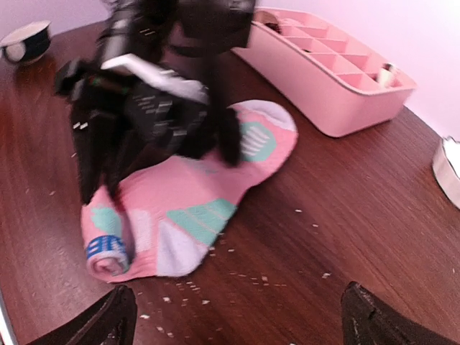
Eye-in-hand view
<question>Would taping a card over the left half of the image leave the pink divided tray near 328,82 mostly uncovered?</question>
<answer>yes</answer>
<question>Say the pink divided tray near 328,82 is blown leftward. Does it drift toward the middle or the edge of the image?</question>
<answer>the middle</answer>
